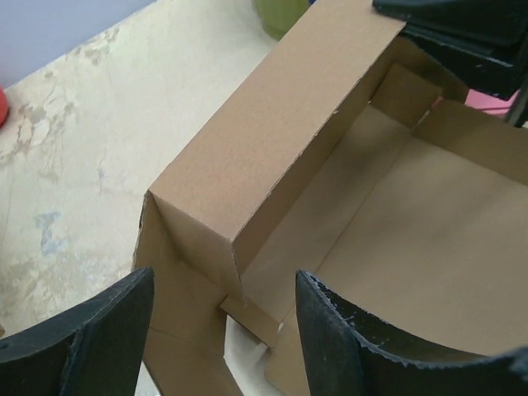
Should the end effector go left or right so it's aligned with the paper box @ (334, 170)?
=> right
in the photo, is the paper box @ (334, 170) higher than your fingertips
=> yes
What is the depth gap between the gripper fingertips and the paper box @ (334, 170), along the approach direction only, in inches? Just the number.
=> 8.0
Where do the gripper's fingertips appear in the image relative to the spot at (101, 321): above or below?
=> above
